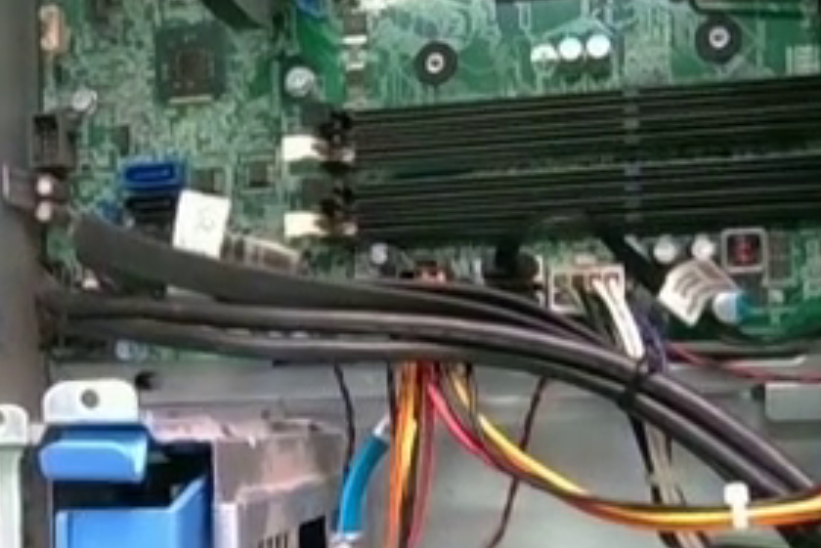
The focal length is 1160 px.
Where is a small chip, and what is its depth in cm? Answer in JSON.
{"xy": [189, 54], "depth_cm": 33.7}
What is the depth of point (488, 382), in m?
0.336
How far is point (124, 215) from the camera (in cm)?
34.3
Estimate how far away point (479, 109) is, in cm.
31.5
